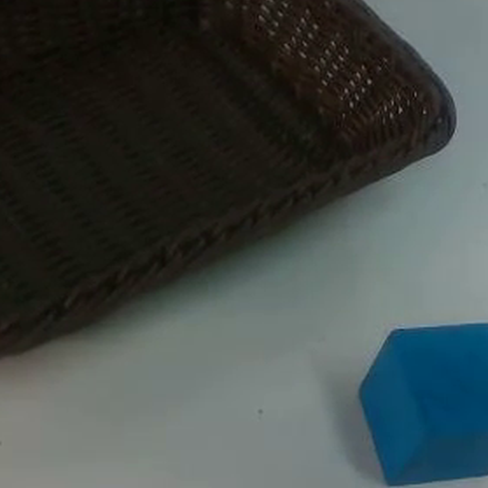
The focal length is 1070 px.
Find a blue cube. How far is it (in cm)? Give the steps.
Location: (448, 408)
Edges: (438, 328), (455, 478)
Apparent size = sqrt((455 - 438)**2 + (478 - 328)**2) = 151 px
True size ~ 6.5 cm
Distance from the camera = focal length * true size / apparent size = 1070 * 6.5 / 151 = 46.1 cm
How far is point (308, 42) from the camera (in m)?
0.563
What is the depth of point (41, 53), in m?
0.540
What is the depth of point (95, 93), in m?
0.544
